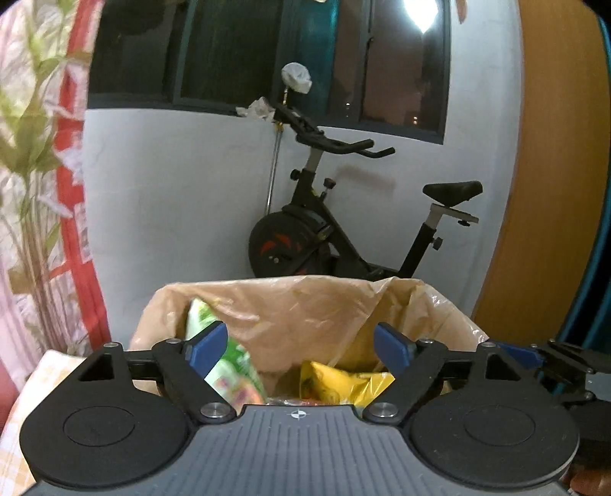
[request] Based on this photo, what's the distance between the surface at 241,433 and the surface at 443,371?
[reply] 0.2 feet.
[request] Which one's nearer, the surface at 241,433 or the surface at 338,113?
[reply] The surface at 241,433.
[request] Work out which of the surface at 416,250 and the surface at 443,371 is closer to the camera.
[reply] The surface at 443,371.
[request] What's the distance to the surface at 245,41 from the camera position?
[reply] 4.1 feet.
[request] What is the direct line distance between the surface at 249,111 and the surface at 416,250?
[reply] 3.6 feet.
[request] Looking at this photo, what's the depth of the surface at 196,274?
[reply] 4.3 feet.
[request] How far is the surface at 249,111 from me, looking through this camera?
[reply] 4.5 feet.
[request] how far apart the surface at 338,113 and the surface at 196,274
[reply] 3.9 feet.
